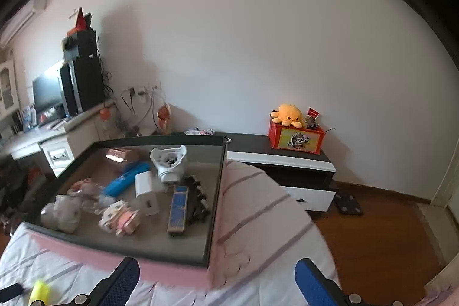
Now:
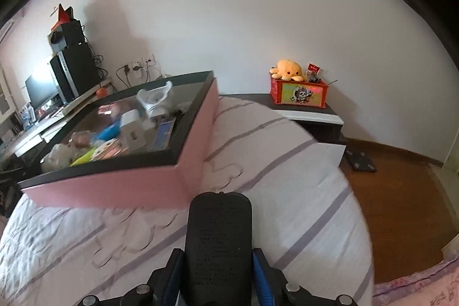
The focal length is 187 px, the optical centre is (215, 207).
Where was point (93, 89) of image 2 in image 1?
[97, 107]
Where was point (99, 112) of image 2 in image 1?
[108, 155]
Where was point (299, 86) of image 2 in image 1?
[297, 132]
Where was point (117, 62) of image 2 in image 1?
[124, 83]
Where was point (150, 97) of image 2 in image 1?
[162, 157]
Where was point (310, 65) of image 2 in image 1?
[310, 110]
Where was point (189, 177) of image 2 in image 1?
[210, 273]
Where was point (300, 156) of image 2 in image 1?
[299, 244]
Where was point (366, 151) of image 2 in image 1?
[355, 194]
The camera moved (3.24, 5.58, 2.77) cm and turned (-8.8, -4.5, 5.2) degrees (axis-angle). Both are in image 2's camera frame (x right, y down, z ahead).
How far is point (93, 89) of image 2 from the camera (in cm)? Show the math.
Match in image 1: (97, 107)
Lens distortion: too large to triangulate
Depth ≈ 82.6 cm
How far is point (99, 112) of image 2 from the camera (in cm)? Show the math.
Match in image 1: (108, 155)
Lens distortion: too large to triangulate
Depth ≈ 27.0 cm
